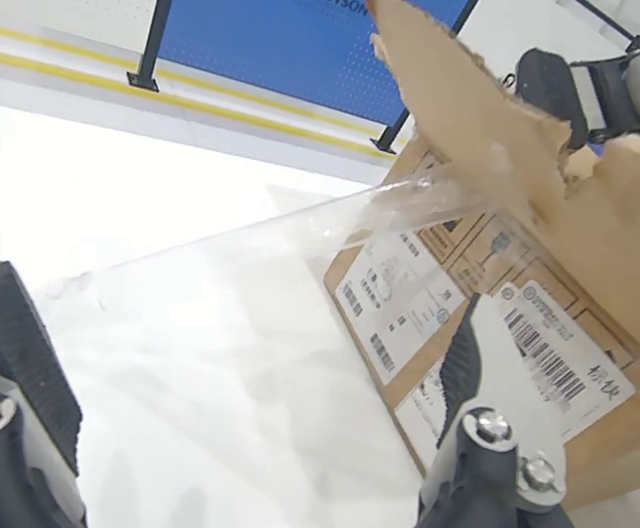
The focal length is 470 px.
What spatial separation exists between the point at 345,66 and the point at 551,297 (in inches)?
97.63

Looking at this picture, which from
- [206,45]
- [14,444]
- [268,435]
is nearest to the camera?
[14,444]

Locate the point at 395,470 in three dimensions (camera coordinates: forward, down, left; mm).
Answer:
(315, 138, -50)

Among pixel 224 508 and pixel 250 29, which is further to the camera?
pixel 250 29

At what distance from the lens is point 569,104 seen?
0.26 m

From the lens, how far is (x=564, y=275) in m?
0.25

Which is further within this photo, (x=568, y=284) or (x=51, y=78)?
(x=51, y=78)

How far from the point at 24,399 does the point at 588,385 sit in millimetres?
246

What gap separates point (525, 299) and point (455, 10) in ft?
8.65

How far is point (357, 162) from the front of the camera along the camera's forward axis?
2534mm

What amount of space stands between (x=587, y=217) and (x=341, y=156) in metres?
2.35

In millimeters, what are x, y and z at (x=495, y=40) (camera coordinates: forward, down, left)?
(2694, -1219, -946)

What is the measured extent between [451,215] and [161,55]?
2.22 meters

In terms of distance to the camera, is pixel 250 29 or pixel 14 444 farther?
pixel 250 29

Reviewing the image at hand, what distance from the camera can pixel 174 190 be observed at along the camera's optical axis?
1.462ft

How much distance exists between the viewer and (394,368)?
0.34 m

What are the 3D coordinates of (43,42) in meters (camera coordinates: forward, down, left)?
(1.899, -0.998, 1.223)

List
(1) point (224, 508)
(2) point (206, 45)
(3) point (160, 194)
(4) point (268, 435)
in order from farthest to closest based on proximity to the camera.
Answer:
(2) point (206, 45), (3) point (160, 194), (4) point (268, 435), (1) point (224, 508)

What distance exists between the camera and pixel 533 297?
0.27 meters

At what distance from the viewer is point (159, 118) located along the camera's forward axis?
1926 millimetres

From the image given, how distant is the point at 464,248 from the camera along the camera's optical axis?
30.6cm

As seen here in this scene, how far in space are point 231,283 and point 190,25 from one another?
2.08m

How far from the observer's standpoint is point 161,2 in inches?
76.66
